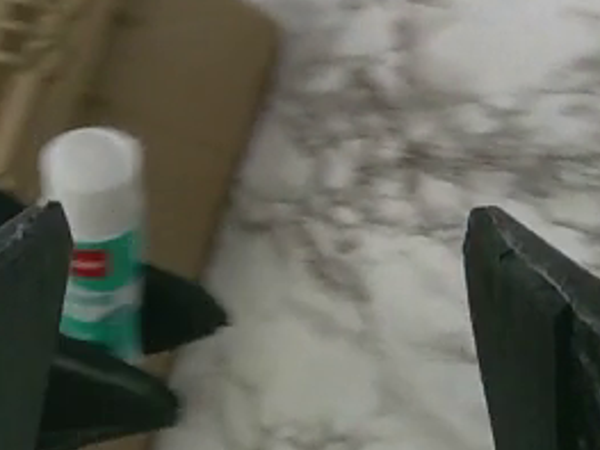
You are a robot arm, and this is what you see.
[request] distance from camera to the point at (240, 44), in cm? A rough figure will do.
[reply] 63 centimeters
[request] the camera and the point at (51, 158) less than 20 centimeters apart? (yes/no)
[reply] yes
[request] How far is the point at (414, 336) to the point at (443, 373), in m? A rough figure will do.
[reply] 0.03 meters
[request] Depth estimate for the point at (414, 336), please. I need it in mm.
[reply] 501 millimeters
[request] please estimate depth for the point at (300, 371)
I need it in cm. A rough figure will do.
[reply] 56 centimeters
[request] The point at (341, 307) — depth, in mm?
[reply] 550 millimeters
